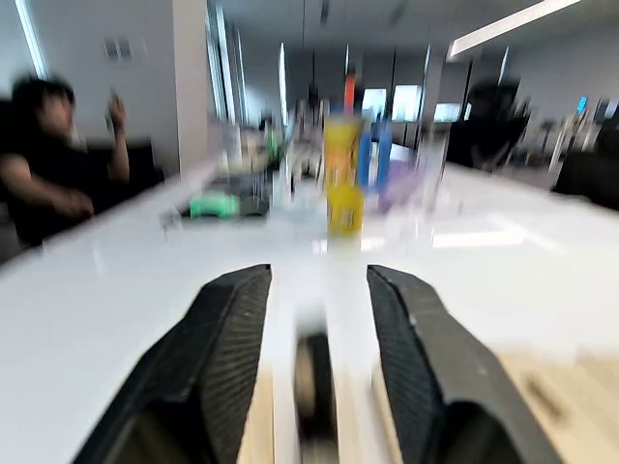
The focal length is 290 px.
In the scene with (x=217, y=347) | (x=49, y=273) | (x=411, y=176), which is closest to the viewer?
(x=217, y=347)

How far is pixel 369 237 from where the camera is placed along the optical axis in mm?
533

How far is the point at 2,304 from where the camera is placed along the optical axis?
1.117ft

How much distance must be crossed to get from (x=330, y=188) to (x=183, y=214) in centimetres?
37.3

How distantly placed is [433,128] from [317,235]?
36.7cm

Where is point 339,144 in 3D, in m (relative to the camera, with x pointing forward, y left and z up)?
(0.491, -0.041, 0.180)

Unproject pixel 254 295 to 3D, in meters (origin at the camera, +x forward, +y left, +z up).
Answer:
(0.083, 0.017, -0.012)

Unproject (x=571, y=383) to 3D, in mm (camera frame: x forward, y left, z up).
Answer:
(200, -176, -91)

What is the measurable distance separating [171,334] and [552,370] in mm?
259

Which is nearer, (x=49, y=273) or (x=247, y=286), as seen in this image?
(x=247, y=286)

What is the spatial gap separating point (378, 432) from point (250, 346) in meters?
0.148

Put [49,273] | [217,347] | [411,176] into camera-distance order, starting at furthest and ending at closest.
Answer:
[411,176] → [49,273] → [217,347]

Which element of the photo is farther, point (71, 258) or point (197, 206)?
point (197, 206)

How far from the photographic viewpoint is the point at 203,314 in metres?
0.066

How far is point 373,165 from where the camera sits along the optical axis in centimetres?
50.6

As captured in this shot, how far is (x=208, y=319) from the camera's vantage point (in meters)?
0.065

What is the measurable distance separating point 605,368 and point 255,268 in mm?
275

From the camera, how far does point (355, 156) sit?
0.495m

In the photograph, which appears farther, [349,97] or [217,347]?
[349,97]

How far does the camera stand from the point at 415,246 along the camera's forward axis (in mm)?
492

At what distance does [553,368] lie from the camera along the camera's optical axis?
21.1cm

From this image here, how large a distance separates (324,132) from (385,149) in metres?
0.111

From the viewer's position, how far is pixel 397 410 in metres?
0.069
